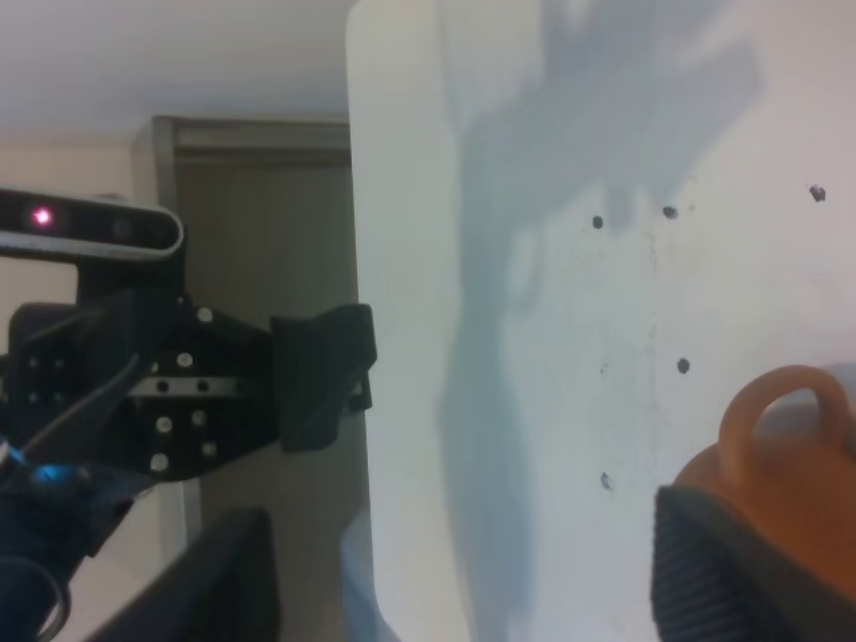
jaw tip to the handle at x=744, y=411 distance ... 193 mm
